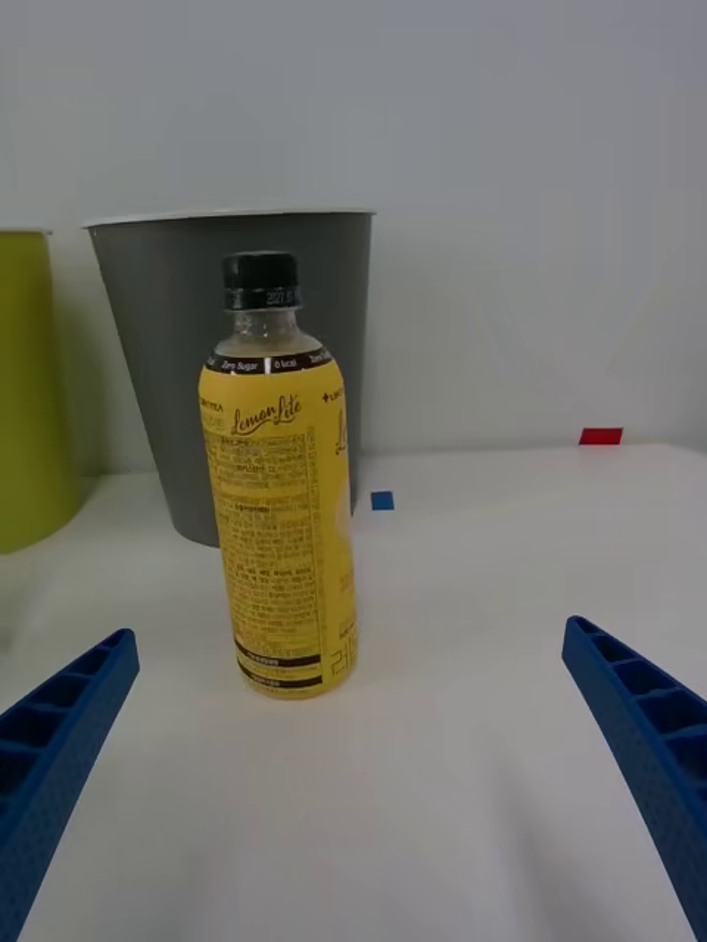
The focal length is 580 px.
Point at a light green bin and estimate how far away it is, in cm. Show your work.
Position in the image: (30, 399)
Endpoints: (43, 231), (43, 539)
Apparent span = 539 - 231 = 308 px
Physical span ≈ 23.0 cm
Depth = focal length · physical span / apparent span = 580 · 23.0 / 308 = 43.3 cm
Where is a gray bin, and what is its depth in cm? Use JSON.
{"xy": [177, 384], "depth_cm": 37.6}
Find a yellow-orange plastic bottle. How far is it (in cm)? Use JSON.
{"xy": [282, 508], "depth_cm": 24.1}
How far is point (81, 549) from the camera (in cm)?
43.5
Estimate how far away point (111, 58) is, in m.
0.432
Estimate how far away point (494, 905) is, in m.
0.193
